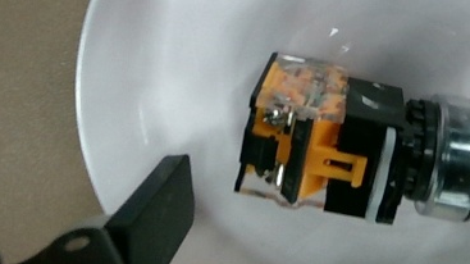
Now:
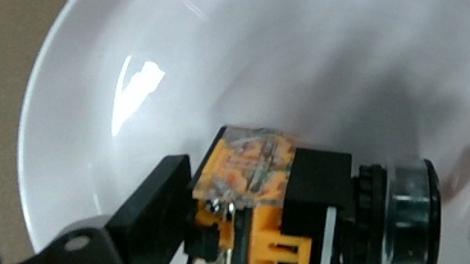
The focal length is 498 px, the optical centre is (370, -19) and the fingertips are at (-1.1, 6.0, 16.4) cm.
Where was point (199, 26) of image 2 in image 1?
out of view
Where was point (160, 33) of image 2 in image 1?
out of view
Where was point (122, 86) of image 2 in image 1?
[181, 8]
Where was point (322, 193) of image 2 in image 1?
[379, 116]
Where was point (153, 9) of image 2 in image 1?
out of view
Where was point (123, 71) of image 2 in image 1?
out of view
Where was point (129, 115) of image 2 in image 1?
[184, 38]
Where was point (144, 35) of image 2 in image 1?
out of view
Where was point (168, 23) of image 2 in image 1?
out of view
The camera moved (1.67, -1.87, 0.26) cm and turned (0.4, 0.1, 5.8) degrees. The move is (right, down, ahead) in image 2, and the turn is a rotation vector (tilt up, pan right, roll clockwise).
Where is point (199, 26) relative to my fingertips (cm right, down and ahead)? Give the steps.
In image 1: out of view, so can't triangulate
Depth ≈ 14.6 cm
Right of the camera = (x − centre x) × depth ÷ focal length = (199 − 370) × 14.6 ÷ 498 = -5.0 cm
Down from the camera = (y − centre y) × depth ÷ focal length = (26 − (-19)) × 14.6 ÷ 498 = 1.3 cm
From the fingertips = (right, down, depth) − fingertips = (-5.0, 1.3, 14.6) − (-1.1, 6.0, 16.4) = (-3.9, -4.7, -1.8) cm
Would closing now pinch that exact spot? no
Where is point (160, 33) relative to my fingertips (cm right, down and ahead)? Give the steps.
In image 1: out of view, so can't triangulate
Depth ≈ 14.6 cm
Right of the camera = (x − centre x) × depth ÷ focal length = (160 − 370) × 14.6 ÷ 498 = -6.2 cm
Down from the camera = (y − centre y) × depth ÷ focal length = (33 − (-19)) × 14.6 ÷ 498 = 1.5 cm
From the fingertips = (right, down, depth) − fingertips = (-6.2, 1.5, 14.6) − (-1.1, 6.0, 16.4) = (-5.1, -4.5, -1.8) cm
Would closing now pinch that exact spot? no
